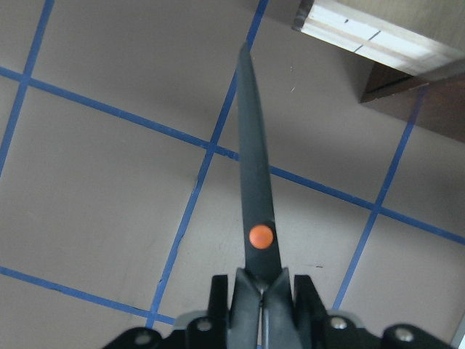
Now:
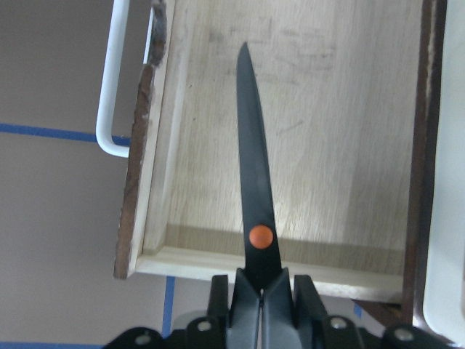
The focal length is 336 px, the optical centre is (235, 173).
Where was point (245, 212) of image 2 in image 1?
moved
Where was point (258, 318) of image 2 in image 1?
moved
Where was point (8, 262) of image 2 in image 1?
[95, 23]
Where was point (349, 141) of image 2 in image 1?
out of view
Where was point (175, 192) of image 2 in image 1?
out of view
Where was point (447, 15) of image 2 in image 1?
out of view
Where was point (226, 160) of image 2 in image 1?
out of view
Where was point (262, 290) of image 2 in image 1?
moved
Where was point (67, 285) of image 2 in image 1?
[141, 60]
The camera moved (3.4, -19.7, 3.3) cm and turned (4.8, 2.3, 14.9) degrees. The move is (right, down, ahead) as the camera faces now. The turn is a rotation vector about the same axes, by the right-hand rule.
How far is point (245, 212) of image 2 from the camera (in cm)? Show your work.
Match in image 1: it moved, so can't triangulate
Depth by eye ~ 14.8 cm
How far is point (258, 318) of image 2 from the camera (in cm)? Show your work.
Match in image 1: it moved, so can't triangulate
Depth by eye ~ 14.3 cm
